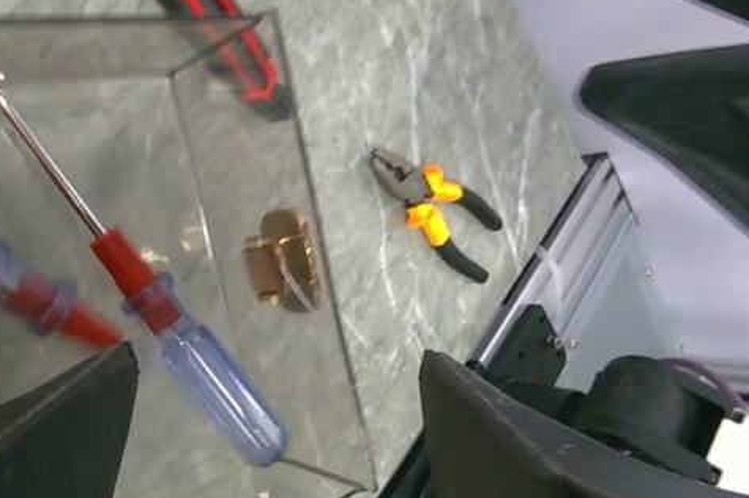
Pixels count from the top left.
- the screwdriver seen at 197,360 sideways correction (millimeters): left by 31
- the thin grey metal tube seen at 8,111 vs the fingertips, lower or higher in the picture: higher
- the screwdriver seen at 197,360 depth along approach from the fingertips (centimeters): 4
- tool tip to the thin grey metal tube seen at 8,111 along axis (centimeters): 15
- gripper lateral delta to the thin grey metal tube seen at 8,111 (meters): left by 0.13
